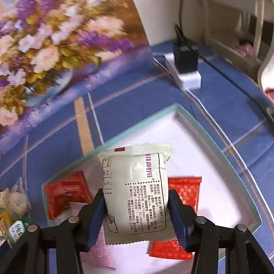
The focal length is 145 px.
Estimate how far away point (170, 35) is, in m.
0.36
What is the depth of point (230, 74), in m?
0.26
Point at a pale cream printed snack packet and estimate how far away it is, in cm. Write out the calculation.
Location: (136, 190)
Opposite edges: (103, 196), (168, 191)
Apparent size = sqrt((168 - 103)^2 + (196 - 191)^2) = 65 px
Real size: about 4.7 cm
Distance from the camera = focal length * real size / apparent size = 145 * 4.7 / 65 = 10.5 cm
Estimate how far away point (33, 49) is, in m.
0.20
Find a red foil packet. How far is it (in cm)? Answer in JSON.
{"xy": [185, 193], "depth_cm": 18.1}
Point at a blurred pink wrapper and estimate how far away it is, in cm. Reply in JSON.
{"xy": [98, 254], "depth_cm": 17.0}
